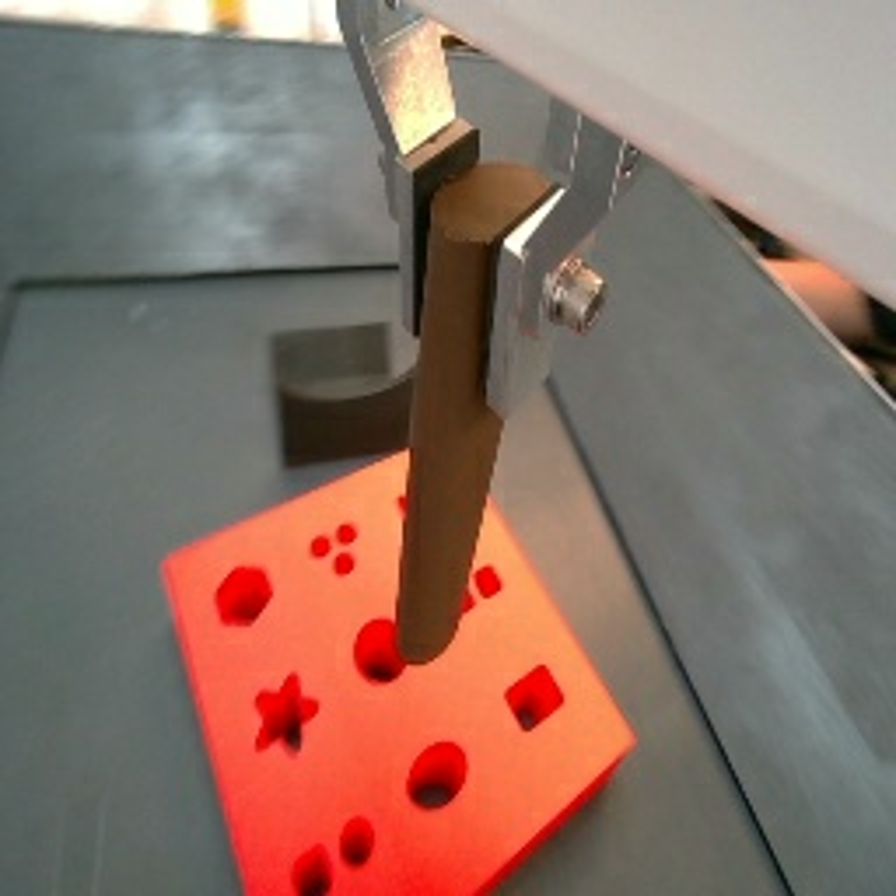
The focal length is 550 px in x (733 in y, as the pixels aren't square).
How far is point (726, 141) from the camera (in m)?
0.068
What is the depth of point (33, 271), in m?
0.565
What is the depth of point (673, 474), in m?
0.484
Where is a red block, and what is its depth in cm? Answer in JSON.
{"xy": [341, 764], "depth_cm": 31.0}
